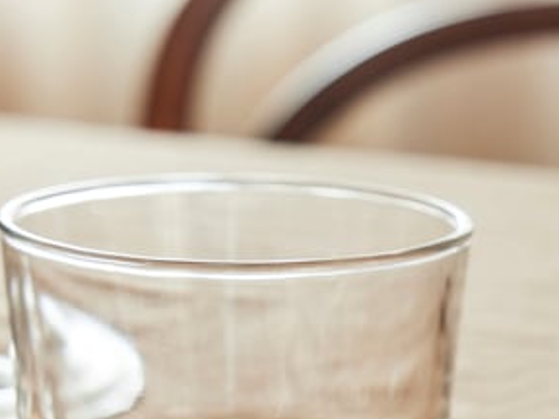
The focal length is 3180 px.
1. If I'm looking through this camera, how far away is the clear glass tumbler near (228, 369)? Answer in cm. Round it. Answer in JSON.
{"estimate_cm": 62}
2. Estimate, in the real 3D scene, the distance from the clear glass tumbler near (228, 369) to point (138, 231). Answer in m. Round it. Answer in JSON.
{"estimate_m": 0.06}
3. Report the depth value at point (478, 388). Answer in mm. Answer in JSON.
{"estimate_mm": 781}
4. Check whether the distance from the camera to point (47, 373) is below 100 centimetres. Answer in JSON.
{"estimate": true}
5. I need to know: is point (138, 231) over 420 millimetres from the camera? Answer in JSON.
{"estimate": true}
